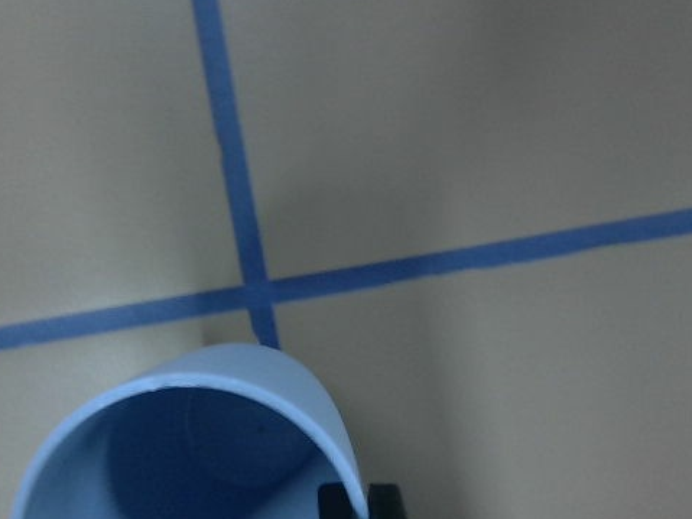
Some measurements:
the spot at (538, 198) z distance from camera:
27.4 cm
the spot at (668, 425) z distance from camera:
28.2 cm
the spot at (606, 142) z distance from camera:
27.4 cm
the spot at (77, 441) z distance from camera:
15.3 cm
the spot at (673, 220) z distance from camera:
27.5 cm
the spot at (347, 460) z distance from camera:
14.5 cm
